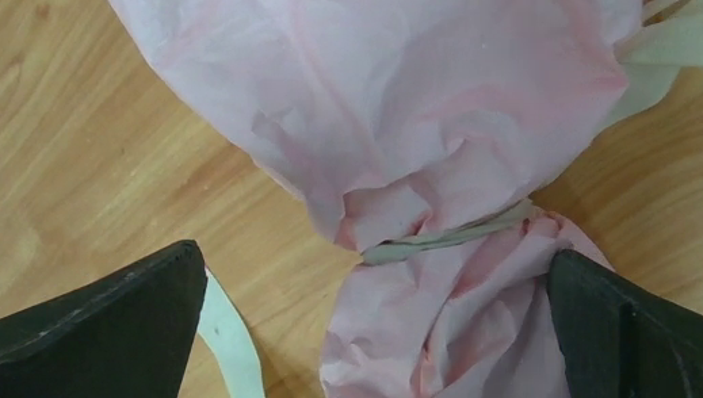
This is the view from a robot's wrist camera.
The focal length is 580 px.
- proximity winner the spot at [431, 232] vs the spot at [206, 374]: spot at [431, 232]
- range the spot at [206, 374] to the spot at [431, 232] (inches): 6.7
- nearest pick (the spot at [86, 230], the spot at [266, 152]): spot at [266, 152]
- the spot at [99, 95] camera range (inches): 10.6
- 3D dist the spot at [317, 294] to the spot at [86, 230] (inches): 5.0
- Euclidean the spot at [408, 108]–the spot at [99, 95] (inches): 7.6
